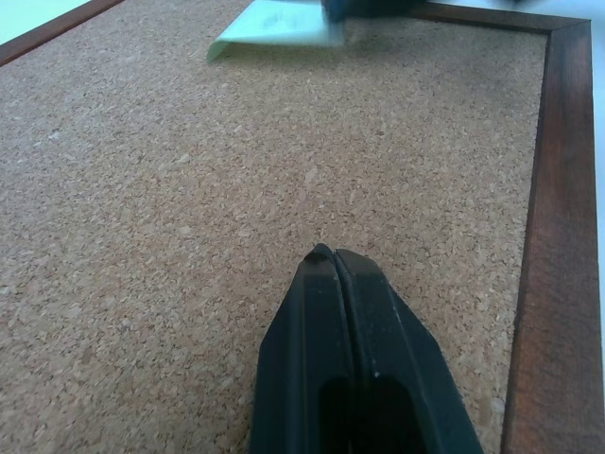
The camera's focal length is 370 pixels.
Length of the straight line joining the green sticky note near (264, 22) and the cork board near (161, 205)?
122 millimetres
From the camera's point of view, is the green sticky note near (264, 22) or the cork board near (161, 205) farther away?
the green sticky note
